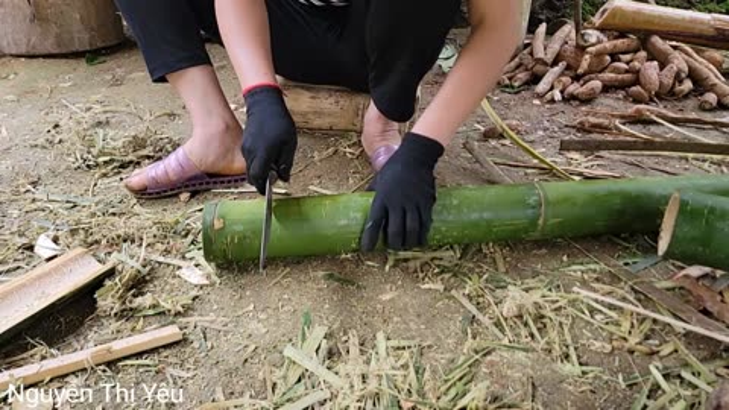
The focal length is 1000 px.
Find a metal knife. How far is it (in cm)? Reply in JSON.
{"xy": [266, 220], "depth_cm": 158.7}
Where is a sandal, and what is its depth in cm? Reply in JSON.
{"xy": [183, 178], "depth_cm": 187.1}
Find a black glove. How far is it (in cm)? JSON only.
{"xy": [404, 196], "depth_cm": 160.5}
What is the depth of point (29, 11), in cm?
267.8
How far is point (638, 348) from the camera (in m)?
1.534
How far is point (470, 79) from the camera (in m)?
1.670
